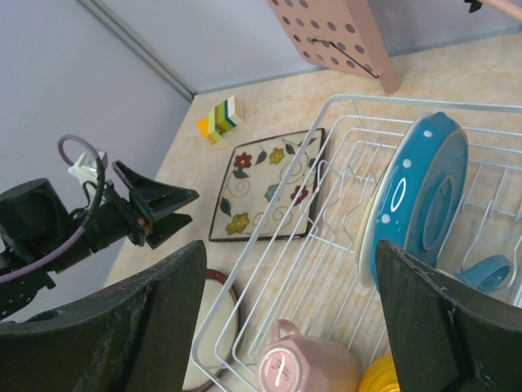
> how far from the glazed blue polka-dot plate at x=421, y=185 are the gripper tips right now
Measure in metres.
~0.177 metres.
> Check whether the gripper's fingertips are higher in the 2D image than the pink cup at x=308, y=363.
Yes.
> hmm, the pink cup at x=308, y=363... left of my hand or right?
Right.
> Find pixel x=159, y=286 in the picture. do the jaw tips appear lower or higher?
Higher.
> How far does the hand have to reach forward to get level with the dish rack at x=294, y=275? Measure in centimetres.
~17.7 centimetres.
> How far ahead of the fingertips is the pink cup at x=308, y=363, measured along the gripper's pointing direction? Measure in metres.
~0.014 metres.
